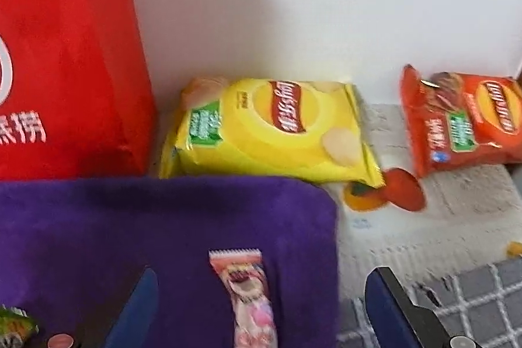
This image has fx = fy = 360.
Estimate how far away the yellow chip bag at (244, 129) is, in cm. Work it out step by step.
Actual size: about 16.0 cm
Edges: (177, 126), (361, 135)
Apparent size = sqrt((361 - 177)^2 + (135 - 126)^2) = 184 px
Distance = focal length * actual size / apparent size = 360 * 16.0 / 184 = 31.3 cm
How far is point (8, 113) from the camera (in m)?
0.219
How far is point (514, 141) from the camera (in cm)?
32.3
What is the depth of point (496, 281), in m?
0.246
